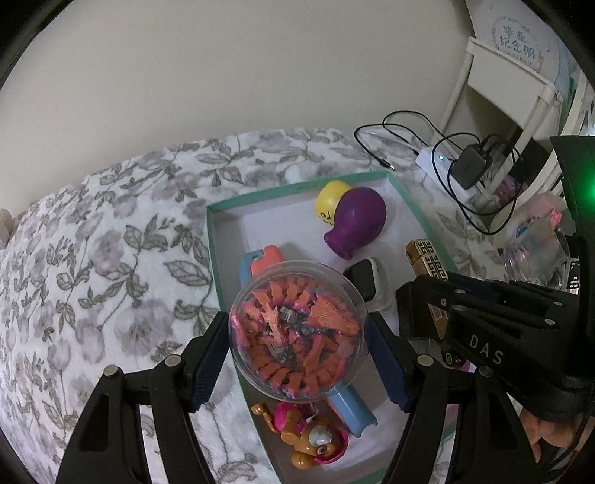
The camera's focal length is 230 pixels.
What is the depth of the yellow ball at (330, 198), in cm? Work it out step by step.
Real size ≈ 4.4 cm
Edge pixels: (320, 218), (341, 180)
Size in pixels = √((341 - 320)² + (218 - 180)²) = 43 px
Distance = focal length · real size / size in pixels = 230 · 4.4 / 43 = 23.5 cm
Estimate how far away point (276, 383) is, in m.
0.090
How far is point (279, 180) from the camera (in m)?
0.274
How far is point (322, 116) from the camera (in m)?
0.377
